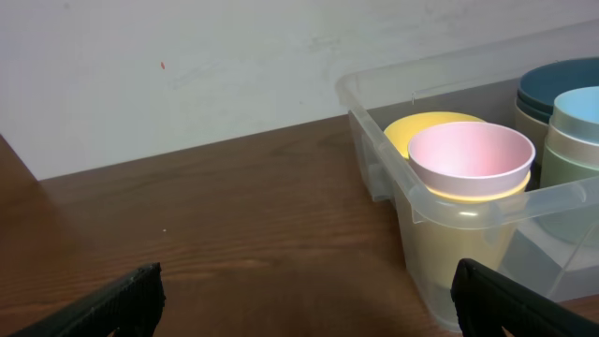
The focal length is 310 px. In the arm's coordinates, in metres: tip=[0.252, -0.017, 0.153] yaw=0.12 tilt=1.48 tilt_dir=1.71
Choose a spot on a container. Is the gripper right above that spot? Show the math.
Container: pixel (464, 80)
Where the gripper would land: below the image
Error right in the image ≈ 0.195 m
Error up in the image ≈ 0.316 m
Image right, in the arm's axes = (cos(yaw), sin(yaw)) = (cos(0.12), sin(0.12)) = (0.993, 0.120)
Image up, in the arm's axes = (-sin(yaw), cos(yaw)) = (-0.120, 0.993)
Move = error right × image right + error up × image up = 0.195 × (0.993, 0.120) + 0.316 × (-0.120, 0.993) = (0.156, 0.337) m
Goal = tip + move = (0.252, -0.017) + (0.156, 0.337) = (0.408, 0.320) m
Distance to move = √(0.156² + 0.337²) = 0.371 m
Lined up (within 0.02 m)? 0.371 ≥ 0.02, so no
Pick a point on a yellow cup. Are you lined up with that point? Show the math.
Yellow cup: pixel (406, 126)
Where the gripper would land: below the image
Error right in the image ≈ 0.119 m
Error up in the image ≈ 0.298 m
Image right, in the arm's axes = (cos(yaw), sin(yaw)) = (cos(0.12), sin(0.12)) = (0.993, 0.120)
Image up, in the arm's axes = (-sin(yaw), cos(yaw)) = (-0.120, 0.993)
Move = error right × image right + error up × image up = 0.119 × (0.993, 0.120) + 0.298 × (-0.120, 0.993) = (0.082, 0.310) m
Goal = tip + move = (0.252, -0.017) + (0.082, 0.310) = (0.334, 0.293) m
Distance to move = √(0.082² + 0.310²) = 0.321 m
Lined up (within 0.02 m)? 0.321 ≥ 0.02, so no
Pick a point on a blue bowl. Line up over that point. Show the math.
Blue bowl: pixel (558, 78)
Where the gripper would land: below the image
Error right in the image ≈ 0.287 m
Error up in the image ≈ 0.287 m
Image right, in the arm's axes = (cos(yaw), sin(yaw)) = (cos(0.12), sin(0.12)) = (0.993, 0.120)
Image up, in the arm's axes = (-sin(yaw), cos(yaw)) = (-0.120, 0.993)
Move = error right × image right + error up × image up = 0.287 × (0.993, 0.120) + 0.287 × (-0.120, 0.993) = (0.251, 0.319) m
Goal = tip + move = (0.252, -0.017) + (0.251, 0.319) = (0.503, 0.302) m
Distance to move = √(0.251² + 0.319²) = 0.406 m
Lined up already (within 0.02 m)? 0.406 ≥ 0.02, so no
